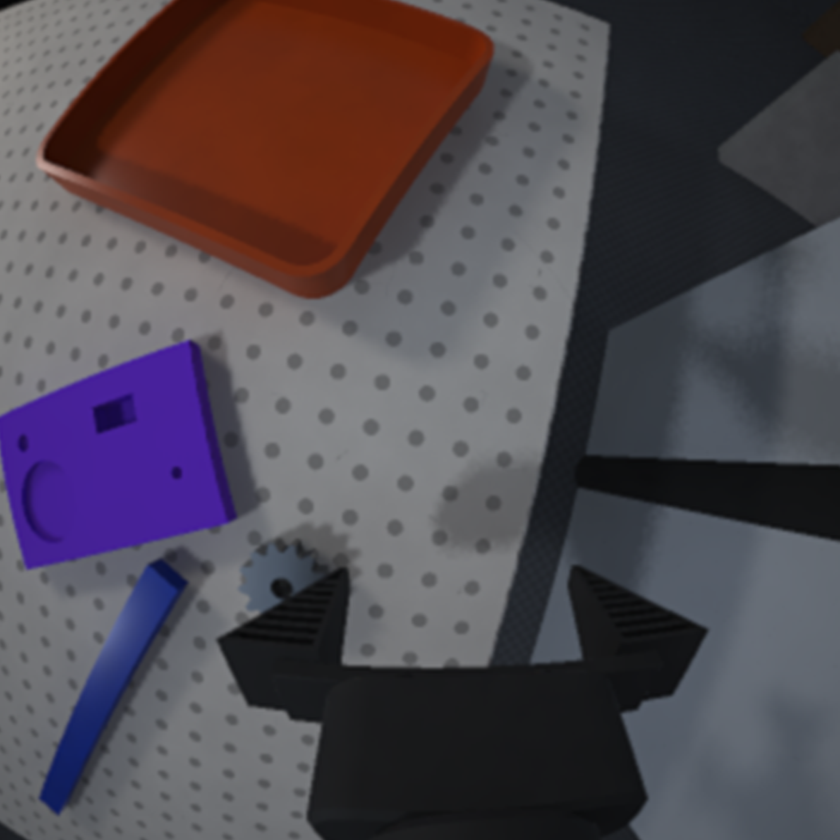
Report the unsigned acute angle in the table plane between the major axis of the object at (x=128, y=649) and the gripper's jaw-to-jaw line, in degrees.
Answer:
~53°
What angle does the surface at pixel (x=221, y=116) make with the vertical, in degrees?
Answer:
~90°
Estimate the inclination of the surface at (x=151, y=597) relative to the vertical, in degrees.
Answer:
~89°
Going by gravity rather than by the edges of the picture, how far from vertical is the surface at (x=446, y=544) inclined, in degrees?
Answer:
~90°
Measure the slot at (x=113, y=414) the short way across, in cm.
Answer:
~1.3 cm
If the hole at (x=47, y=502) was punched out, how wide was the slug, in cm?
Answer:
~4.0 cm
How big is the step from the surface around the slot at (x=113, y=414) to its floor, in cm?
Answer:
~1.1 cm
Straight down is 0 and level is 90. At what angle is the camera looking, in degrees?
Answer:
~5°
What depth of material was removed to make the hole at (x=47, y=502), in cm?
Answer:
~0.4 cm
